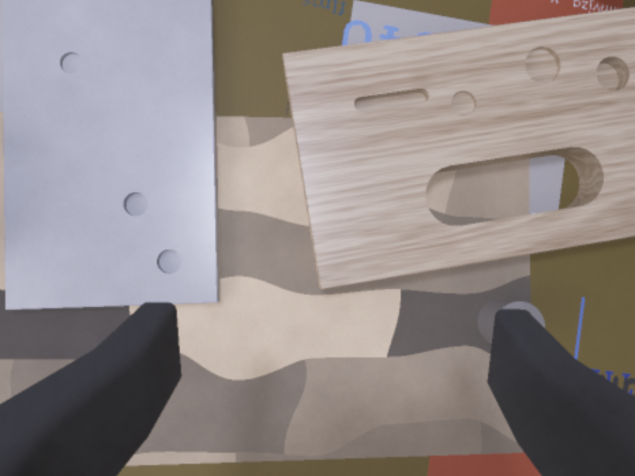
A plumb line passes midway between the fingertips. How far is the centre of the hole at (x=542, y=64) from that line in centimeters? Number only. 18.4
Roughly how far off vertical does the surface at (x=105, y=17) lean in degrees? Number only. 90
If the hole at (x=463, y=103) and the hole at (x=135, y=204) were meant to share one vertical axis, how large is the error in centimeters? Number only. 19.1
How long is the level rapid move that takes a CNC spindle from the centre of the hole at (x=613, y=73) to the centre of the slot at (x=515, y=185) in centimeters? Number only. 8.7
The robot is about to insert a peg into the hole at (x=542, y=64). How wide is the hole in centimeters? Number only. 2.1
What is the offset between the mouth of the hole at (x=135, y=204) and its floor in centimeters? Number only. 0.6
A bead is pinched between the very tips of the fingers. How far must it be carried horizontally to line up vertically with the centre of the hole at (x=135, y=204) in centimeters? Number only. 11.5
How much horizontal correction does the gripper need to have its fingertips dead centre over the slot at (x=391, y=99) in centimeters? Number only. 11.8
